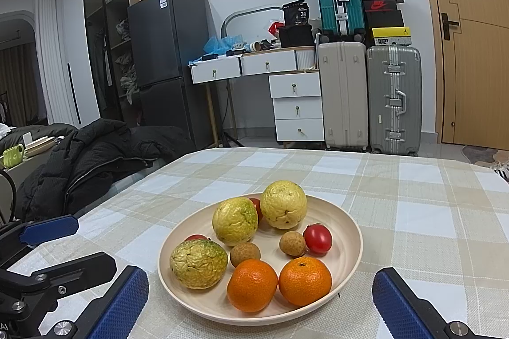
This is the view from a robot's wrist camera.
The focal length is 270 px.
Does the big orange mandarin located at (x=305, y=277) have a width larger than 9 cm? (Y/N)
N.
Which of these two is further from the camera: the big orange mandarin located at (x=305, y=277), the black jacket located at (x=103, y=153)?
The black jacket.
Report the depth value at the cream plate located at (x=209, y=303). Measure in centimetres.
About 23.5 cm.
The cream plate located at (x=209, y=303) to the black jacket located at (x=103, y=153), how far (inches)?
About 29.8 in.
